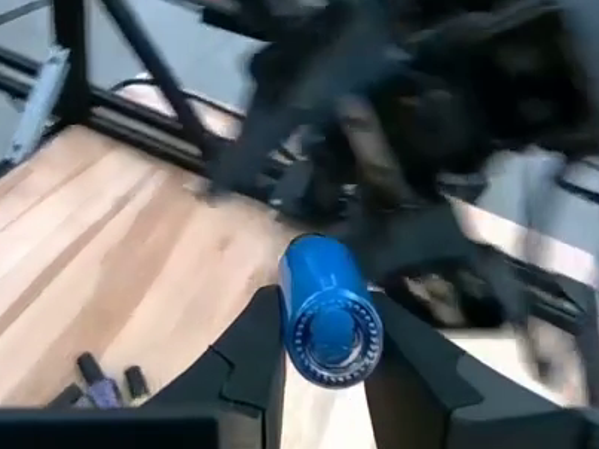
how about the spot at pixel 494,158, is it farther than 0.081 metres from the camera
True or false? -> True
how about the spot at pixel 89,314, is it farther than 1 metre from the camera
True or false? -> False
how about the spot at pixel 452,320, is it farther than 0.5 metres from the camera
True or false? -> False
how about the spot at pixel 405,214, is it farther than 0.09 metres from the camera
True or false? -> True
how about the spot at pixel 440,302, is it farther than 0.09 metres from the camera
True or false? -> True
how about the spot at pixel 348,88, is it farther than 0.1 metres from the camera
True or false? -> True
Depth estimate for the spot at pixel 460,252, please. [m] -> 0.179 metres
